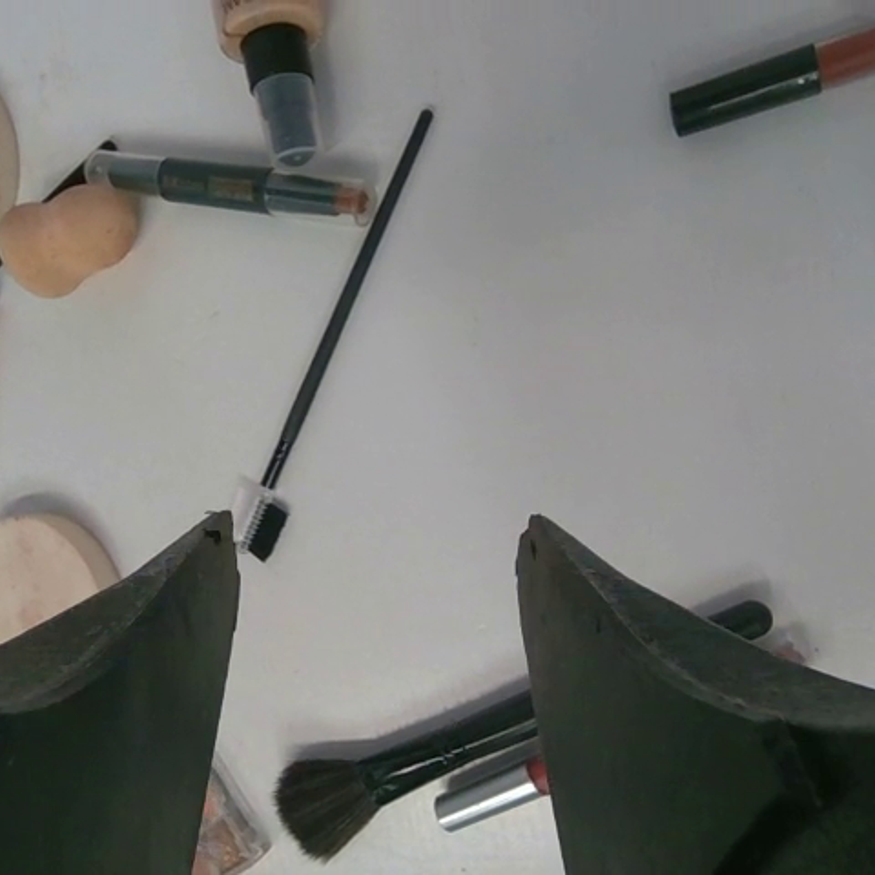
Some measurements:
Input: Reading this photo left to right like a line of text, which comes first, the thin black brush at column 257, row 505 or the thin dark handle at column 425, row 119?
Output: the thin black brush
Input: A robot computes the horizontal offset from the thin dark handle at column 425, row 119 to the thin black brush at column 257, row 505 in image pixels, with x increasing rightward. Is that offset positive or negative?
Output: negative
Input: Cropping away the lower part of the picture bit by bit, which of the thin black brush at column 257, row 505 or the thin dark handle at column 425, row 119 is the last to remain?
Output: the thin dark handle
